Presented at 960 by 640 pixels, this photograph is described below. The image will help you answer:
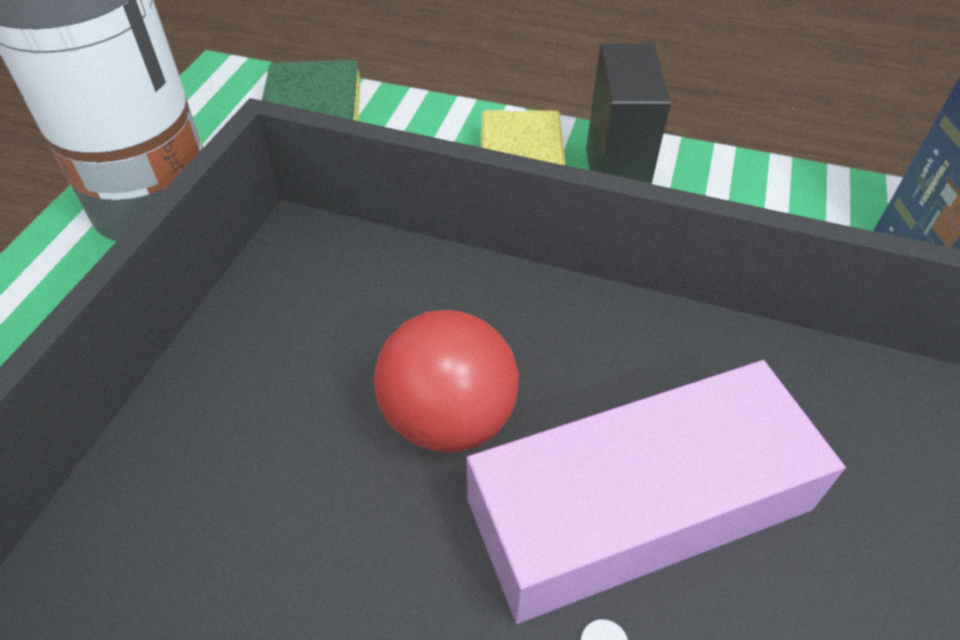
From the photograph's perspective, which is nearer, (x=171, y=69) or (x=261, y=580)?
(x=261, y=580)

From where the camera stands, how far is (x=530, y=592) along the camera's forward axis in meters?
0.317

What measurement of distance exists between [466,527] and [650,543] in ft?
0.311

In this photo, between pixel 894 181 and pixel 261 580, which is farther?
pixel 894 181

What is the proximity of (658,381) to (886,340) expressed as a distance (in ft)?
0.463

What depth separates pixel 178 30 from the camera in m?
2.120

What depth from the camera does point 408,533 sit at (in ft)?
1.221

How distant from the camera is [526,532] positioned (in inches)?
12.77

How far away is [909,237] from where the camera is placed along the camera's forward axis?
18.74 inches

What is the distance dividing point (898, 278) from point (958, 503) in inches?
4.75

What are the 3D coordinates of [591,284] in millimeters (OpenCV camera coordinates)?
(72, -23, 480)

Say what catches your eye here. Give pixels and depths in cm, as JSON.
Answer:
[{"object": "box", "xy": [627, 112], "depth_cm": 46.7}]

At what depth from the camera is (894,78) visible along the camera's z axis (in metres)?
1.977

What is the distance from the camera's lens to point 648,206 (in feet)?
1.405

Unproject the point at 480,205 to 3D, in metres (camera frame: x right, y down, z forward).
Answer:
(0.000, -0.072, 0.471)

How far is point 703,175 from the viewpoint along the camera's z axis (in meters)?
0.554

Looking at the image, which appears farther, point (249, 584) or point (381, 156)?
point (381, 156)

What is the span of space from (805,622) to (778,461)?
7.5cm
